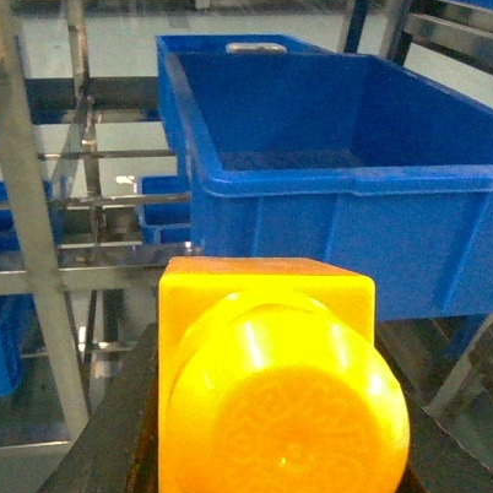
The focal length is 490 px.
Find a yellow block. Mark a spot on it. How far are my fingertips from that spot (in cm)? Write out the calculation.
Where the fingertips would meet: pixel (239, 345), depth ≈ 10.0 cm
Yellow block: pixel (285, 418), depth ≈ 6.1 cm
Forward = object depth − fingertip depth = 6.1 − 10.0 = -3.9 cm
Right of the fingertips ≈ 0.2 cm
Down from the fingertips ≈ 0.1 cm
Straight-line distance = √(forward² + right² + down²) = √((-3.9)² + 0.2² + 0.1²) = 3.9 cm
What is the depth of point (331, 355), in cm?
6.2
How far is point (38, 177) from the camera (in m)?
0.489
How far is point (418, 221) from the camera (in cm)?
43.2
